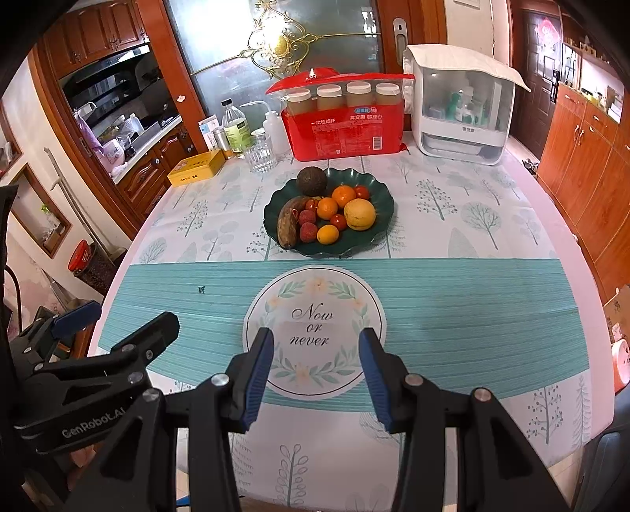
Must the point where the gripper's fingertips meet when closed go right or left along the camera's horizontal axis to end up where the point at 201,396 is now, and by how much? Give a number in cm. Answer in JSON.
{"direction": "left", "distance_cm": 4.0}

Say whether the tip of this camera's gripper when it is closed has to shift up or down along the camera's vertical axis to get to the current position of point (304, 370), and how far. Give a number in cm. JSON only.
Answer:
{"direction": "down", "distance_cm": 9.4}

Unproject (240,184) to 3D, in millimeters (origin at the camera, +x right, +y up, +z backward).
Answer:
(-198, 226, -579)

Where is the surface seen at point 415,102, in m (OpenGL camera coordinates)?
(0.242, 0.411, -0.443)

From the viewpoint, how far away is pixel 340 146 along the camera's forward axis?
0.537m

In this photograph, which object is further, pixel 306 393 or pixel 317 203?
pixel 317 203

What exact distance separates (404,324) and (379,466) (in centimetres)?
19.3

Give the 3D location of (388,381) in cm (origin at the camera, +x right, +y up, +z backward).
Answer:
(2.6, -4.0, -7.8)

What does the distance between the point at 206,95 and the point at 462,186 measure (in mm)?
817

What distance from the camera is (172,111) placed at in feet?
4.958

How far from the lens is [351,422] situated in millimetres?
248

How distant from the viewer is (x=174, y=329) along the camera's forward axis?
12.9 cm

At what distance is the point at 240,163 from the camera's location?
657 millimetres

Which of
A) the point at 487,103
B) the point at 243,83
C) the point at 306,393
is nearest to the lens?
the point at 306,393

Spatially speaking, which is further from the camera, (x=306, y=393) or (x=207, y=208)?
(x=207, y=208)

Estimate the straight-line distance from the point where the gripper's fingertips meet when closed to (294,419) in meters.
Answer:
0.201

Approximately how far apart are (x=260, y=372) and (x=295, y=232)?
1.051 ft

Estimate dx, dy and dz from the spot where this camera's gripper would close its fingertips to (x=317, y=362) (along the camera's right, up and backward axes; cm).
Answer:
(0.0, -8.3, -17.0)

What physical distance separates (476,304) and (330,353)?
8.94 inches

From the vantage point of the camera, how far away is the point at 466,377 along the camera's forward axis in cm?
24.7

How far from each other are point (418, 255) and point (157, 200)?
170.1 centimetres

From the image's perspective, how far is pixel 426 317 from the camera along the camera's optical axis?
0.307 m

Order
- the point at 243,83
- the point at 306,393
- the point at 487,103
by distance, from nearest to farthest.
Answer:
the point at 306,393 < the point at 487,103 < the point at 243,83

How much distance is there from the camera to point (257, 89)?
0.586m

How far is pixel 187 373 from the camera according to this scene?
31.3 centimetres

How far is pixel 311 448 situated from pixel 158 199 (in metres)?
1.757

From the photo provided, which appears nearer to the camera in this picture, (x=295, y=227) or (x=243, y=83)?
(x=295, y=227)
